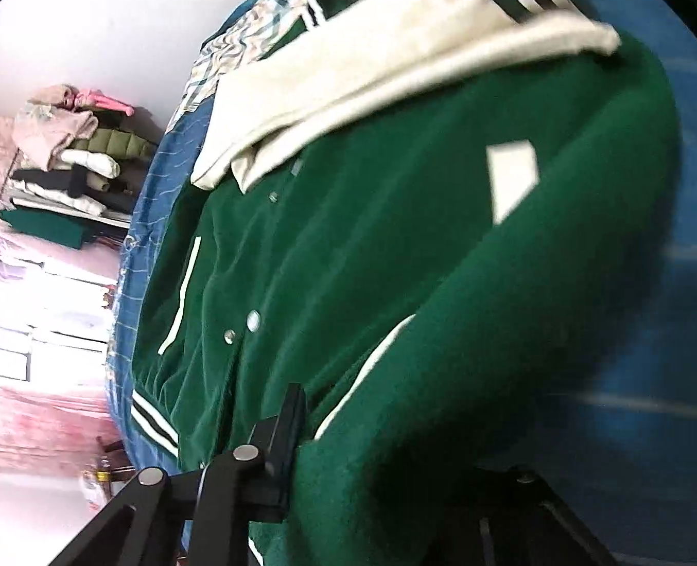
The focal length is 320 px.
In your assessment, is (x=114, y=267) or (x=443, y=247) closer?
(x=443, y=247)

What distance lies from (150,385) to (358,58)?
1.424ft

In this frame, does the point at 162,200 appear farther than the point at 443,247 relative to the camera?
Yes

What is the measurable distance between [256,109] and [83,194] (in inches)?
60.57

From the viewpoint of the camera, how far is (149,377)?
337mm

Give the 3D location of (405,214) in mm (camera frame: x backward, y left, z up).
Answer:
(-183, -34, 41)

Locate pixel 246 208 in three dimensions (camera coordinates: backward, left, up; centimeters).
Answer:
(-31.8, 10.8, 8.1)

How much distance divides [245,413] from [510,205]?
9.20 inches

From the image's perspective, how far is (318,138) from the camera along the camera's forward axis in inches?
10.04

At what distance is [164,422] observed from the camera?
29.5 centimetres

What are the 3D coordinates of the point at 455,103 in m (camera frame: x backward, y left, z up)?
(-0.178, -0.072, 0.121)

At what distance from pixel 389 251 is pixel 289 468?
13.5 cm

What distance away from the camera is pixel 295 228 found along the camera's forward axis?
245mm

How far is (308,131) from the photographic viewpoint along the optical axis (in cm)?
25.7

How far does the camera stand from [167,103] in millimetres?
1308

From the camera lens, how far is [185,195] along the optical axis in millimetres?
410

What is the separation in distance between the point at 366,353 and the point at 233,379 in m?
0.13

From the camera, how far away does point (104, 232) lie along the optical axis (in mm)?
1324

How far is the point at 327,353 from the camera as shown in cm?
19.0

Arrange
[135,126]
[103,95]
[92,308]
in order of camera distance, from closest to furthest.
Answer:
[103,95], [135,126], [92,308]

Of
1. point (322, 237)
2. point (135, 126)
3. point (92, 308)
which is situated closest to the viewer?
point (322, 237)

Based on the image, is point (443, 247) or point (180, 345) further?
point (180, 345)

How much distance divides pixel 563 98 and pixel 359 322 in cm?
18.8
